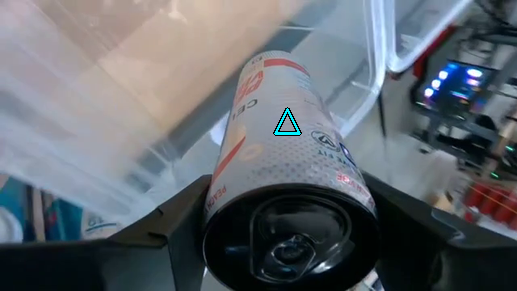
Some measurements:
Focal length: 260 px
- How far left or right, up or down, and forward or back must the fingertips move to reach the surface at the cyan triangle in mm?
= 3 to the right / 29 up / 4 forward
